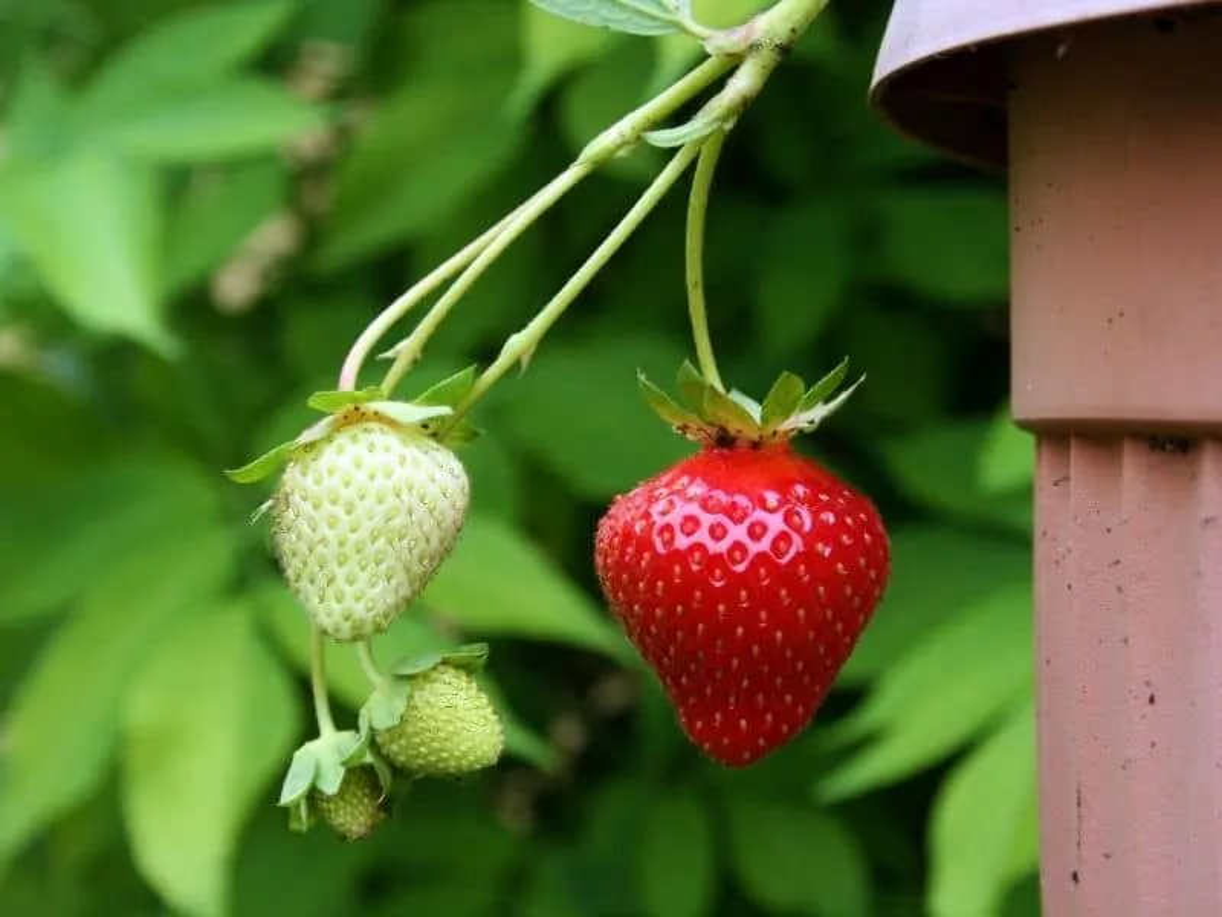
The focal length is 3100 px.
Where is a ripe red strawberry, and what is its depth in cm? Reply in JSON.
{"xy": [744, 572], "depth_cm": 34.9}
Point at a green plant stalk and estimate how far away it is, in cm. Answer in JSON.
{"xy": [576, 281], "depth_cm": 32.6}
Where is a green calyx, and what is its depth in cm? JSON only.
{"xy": [371, 411], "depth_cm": 33.1}
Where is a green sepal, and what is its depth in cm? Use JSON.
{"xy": [280, 454], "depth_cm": 32.8}
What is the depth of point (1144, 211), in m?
0.34
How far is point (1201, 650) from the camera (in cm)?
33.8
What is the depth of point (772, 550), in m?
0.35
